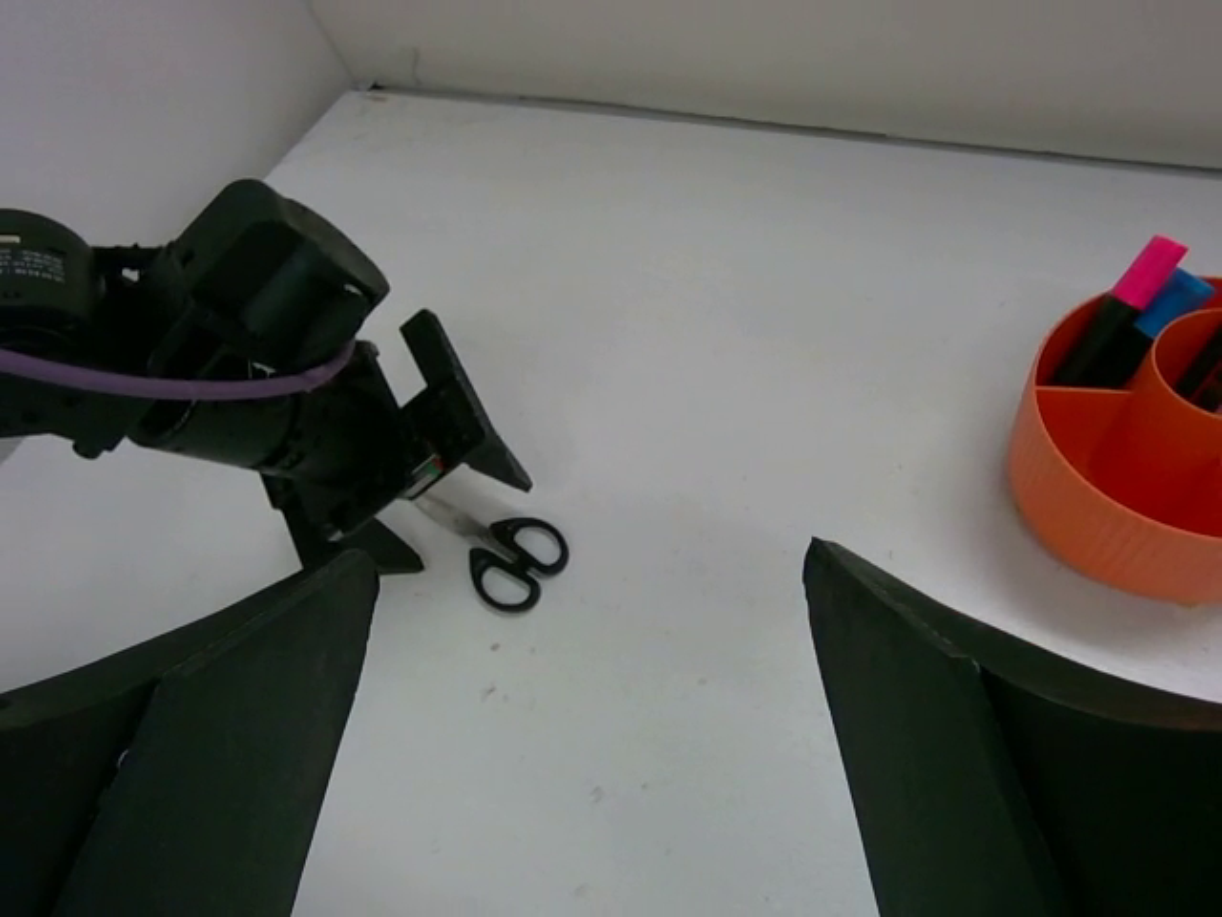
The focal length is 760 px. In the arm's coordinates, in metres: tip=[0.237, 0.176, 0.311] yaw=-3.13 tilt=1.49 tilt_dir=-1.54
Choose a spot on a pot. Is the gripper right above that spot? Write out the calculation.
Pot: pixel (1116, 465)
Spot straight below the gripper: (746, 823)
Offset right in the picture ~ 0.207 m
Offset up in the picture ~ 0.145 m
Picture right, in the arm's axes = (cos(yaw), sin(yaw)) = (cos(-3.13), sin(-3.13)) = (-1.000, -0.012)
Picture up, in the arm's axes = (-sin(yaw), cos(yaw)) = (0.012, -1.000)
Move = offset right * picture right + offset up * picture up = 0.207 * (-1.000, -0.012) + 0.145 * (0.012, -1.000) = (-0.205, -0.147) m
Goal = tip + move = (0.237, 0.176) + (-0.205, -0.147) = (0.032, 0.029) m
Length of the move = sqrt((-0.205)**2 + (-0.147)**2) = 0.252 m
Lined up (within 0.02 m)? 0.252 >= 0.02, so no
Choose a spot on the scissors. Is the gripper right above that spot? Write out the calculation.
Scissors: pixel (512, 560)
Spot straight below the gripper: (746, 823)
Offset right in the picture ~ -0.132 m
Offset up in the picture ~ 0.161 m
Picture right, in the arm's axes = (cos(yaw), sin(yaw)) = (cos(-3.13), sin(-3.13)) = (-1.000, -0.012)
Picture up, in the arm's axes = (-sin(yaw), cos(yaw)) = (0.012, -1.000)
Move = offset right * picture right + offset up * picture up = -0.132 * (-1.000, -0.012) + 0.161 * (0.012, -1.000) = (0.134, -0.159) m
Goal = tip + move = (0.237, 0.176) + (0.134, -0.159) = (0.371, 0.017) m
Length of the move = sqrt(0.134**2 + (-0.159)**2) = 0.208 m
Lined up (within 0.02 m)? 0.208 >= 0.02, so no
